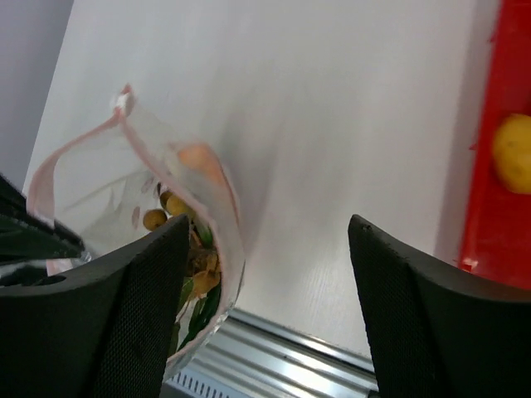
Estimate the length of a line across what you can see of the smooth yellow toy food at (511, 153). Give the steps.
Actual size ≈ 8.6 cm
Endpoints: (511, 115), (511, 191)
Size in the image = 191 - 115 = 76 px
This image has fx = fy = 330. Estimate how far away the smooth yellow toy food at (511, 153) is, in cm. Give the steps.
Depth = focal length × actual size / size in the image = 330 × 8.6 / 76 = 37.3 cm
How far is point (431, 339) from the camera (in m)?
0.08
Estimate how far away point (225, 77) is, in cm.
54.9
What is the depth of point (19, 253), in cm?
21.3
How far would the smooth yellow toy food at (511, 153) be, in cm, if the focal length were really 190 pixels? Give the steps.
Depth = focal length × actual size / size in the image = 190 × 8.6 / 76 = 21.5 cm
